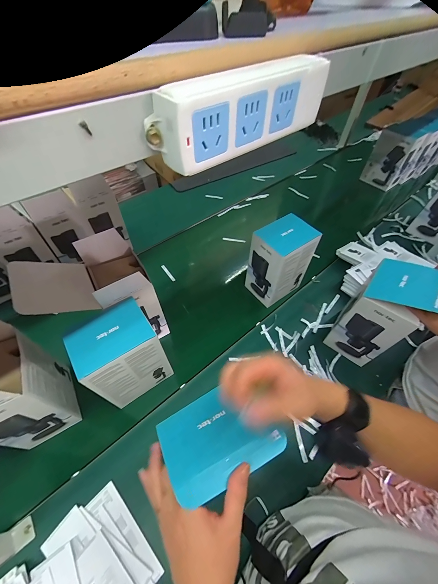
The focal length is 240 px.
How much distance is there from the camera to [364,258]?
831 millimetres

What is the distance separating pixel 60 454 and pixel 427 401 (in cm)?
92.9

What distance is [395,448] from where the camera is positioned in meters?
0.308

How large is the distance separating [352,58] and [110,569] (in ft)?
2.927

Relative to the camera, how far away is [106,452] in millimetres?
520

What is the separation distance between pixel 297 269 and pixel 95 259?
0.541 meters

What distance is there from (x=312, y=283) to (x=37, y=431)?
0.847m

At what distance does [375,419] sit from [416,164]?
56.12 inches

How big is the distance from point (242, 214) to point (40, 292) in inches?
66.56

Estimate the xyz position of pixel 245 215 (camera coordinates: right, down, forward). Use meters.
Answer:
(0.210, -0.618, 1.937)

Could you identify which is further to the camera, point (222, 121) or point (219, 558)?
point (219, 558)

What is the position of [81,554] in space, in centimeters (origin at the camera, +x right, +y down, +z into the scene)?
(-24.9, 47.5, 43.4)

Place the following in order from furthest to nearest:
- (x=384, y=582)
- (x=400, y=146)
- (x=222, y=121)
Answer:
(x=400, y=146) → (x=384, y=582) → (x=222, y=121)

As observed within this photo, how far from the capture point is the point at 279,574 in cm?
30.0

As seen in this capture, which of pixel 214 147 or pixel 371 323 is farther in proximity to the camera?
pixel 371 323

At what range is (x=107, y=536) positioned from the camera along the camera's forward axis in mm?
454

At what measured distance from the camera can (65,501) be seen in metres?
0.487

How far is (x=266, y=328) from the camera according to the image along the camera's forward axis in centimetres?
72.4

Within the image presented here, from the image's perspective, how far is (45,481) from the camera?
2.084ft

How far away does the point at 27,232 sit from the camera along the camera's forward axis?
64.8 cm

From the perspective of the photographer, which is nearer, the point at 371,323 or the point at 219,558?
the point at 219,558

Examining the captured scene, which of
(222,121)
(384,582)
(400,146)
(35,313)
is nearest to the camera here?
(222,121)

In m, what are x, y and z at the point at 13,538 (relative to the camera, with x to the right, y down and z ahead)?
(-0.385, 0.462, 0.450)
